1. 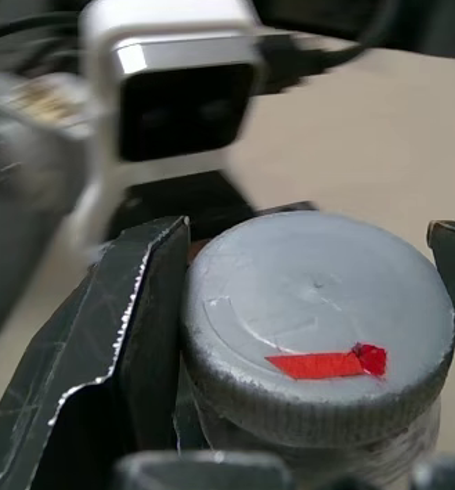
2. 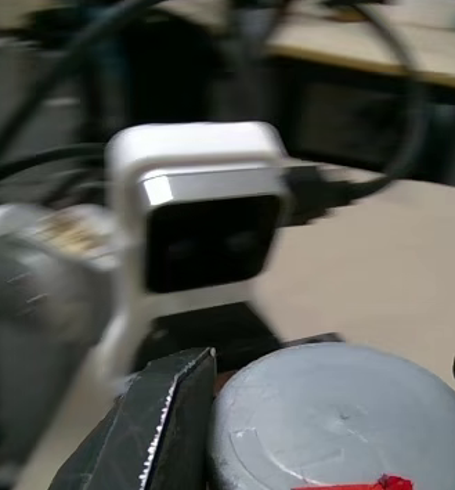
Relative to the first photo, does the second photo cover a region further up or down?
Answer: up
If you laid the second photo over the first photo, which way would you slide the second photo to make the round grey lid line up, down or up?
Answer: up
